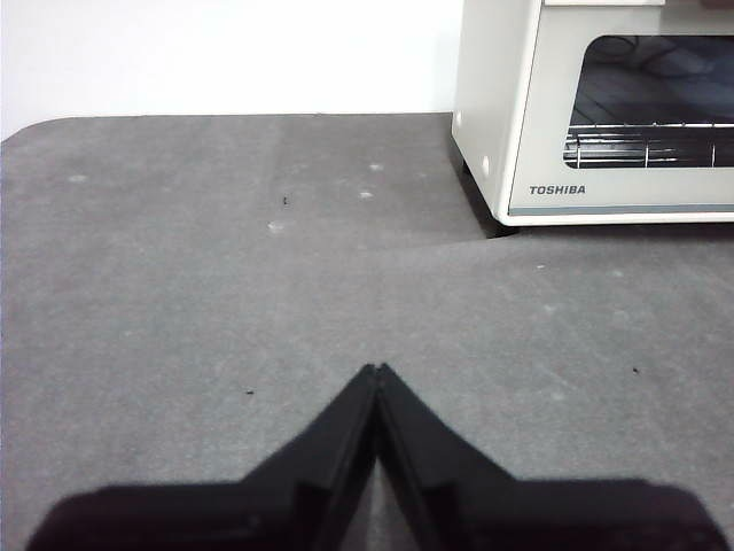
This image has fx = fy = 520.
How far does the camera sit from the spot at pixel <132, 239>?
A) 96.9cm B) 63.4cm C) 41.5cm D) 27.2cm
C
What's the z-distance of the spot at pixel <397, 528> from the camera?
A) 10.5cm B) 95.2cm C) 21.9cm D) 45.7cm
C
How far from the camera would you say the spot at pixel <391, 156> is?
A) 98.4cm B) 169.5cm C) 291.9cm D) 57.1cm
D
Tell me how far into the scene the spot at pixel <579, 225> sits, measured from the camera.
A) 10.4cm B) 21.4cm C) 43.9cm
C
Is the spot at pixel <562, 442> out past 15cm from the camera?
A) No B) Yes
B
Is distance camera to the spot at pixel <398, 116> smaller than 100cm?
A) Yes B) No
A
